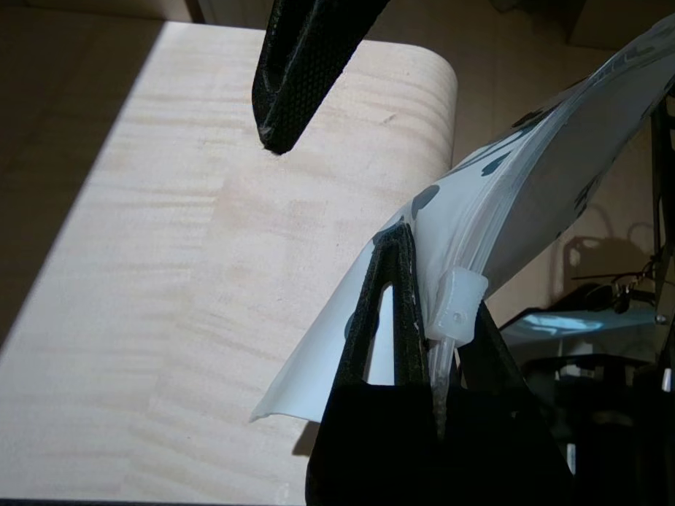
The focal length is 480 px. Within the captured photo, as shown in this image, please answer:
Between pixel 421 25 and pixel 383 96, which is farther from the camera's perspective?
pixel 421 25

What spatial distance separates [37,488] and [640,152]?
1.37 metres

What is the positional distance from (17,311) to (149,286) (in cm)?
6.6

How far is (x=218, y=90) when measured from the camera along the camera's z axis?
31.3cm

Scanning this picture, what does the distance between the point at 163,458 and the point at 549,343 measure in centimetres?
65.9

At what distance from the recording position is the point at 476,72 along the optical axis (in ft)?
4.33

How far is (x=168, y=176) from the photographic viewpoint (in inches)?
11.19

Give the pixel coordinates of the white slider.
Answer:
[456,310]

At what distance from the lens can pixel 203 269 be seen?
0.26 metres

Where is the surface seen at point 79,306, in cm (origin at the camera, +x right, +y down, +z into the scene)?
(-13.0, 2.7, 24.9)

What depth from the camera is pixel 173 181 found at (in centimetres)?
28.2

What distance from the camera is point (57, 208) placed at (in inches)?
10.96

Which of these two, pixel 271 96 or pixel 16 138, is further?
pixel 16 138

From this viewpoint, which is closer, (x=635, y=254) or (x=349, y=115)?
(x=349, y=115)

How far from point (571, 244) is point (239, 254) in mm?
1006

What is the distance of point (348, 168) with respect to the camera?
0.919 ft

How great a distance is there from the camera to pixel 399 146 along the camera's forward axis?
286 millimetres

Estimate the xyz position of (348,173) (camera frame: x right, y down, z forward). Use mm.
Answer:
(7, -46, 278)
